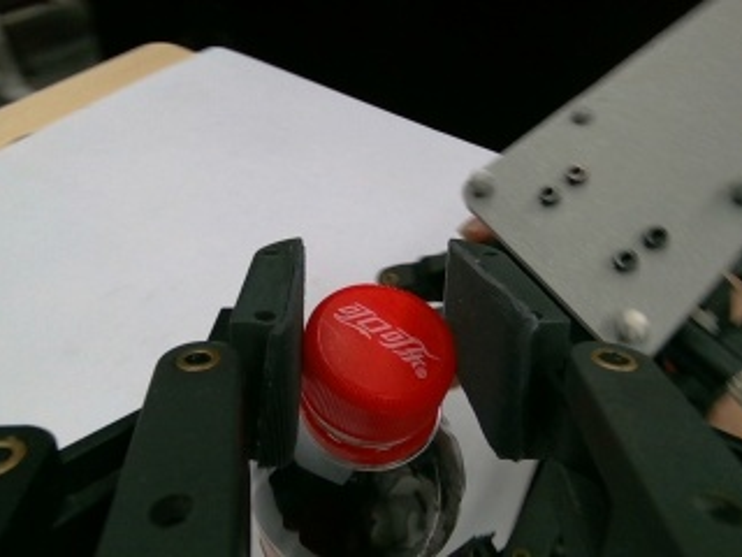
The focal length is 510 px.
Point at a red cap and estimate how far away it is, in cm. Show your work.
Pixel: (376, 370)
Edges: (339, 458), (403, 291)
Size in pixels = sqrt((403 - 339)^2 + (458 - 291)^2) = 179 px
True size: about 3.3 cm
Depth = focal length * true size / size in pixels = 510 * 3.3 / 179 = 9.4 cm
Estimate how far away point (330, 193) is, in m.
0.448
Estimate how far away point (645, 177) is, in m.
0.107
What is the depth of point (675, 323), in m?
0.097
